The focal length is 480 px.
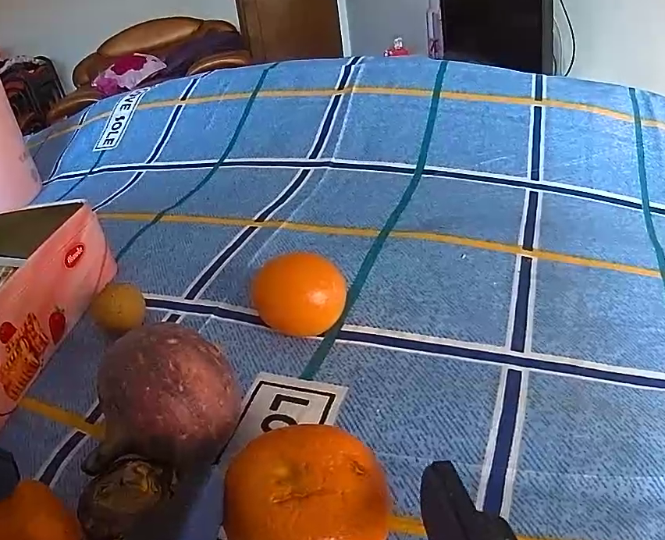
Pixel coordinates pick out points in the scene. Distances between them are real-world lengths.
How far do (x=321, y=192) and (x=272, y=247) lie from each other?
0.069 metres

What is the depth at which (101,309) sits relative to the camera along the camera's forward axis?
0.684ft

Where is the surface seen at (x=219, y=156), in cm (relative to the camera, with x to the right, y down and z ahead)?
(-9.0, -9.4, 37.5)

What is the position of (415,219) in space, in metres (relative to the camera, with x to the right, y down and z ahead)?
(0.047, -0.030, 0.273)

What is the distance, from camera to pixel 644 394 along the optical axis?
0.152 m

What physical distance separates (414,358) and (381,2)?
3.561 meters

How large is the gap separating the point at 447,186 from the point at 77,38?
4373 millimetres

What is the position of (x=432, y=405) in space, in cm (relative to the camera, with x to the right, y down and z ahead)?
(3.6, 4.7, 16.3)

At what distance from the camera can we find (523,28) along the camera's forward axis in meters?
1.368

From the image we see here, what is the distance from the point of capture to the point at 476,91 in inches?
13.34

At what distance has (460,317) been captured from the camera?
0.202 m

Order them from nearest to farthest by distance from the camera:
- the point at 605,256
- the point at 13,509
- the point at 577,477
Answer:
the point at 13,509 → the point at 577,477 → the point at 605,256

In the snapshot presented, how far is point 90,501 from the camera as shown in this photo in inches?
4.78

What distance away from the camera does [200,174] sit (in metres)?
0.365

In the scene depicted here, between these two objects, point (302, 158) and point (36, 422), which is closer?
point (36, 422)

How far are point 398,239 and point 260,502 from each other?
0.568 ft

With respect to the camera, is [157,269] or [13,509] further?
[157,269]

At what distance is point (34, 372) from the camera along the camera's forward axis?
199 millimetres

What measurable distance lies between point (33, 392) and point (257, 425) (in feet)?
0.392

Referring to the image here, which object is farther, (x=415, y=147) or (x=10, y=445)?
(x=415, y=147)

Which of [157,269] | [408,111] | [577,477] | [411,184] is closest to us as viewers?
[577,477]

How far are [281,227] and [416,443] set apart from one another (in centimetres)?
16.3

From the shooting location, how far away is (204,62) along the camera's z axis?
123.19 inches
